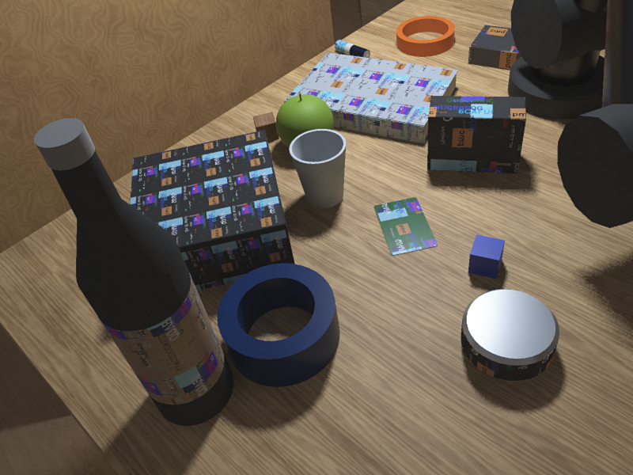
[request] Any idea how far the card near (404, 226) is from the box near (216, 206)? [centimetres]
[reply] ~21.9 centimetres
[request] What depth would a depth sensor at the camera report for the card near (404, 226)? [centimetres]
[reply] ~67.7 centimetres
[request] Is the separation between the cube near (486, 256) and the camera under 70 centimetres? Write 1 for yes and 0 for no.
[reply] 1
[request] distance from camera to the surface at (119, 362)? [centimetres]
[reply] ~59.2 centimetres
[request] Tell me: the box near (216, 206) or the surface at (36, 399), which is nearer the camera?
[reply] the box near (216, 206)
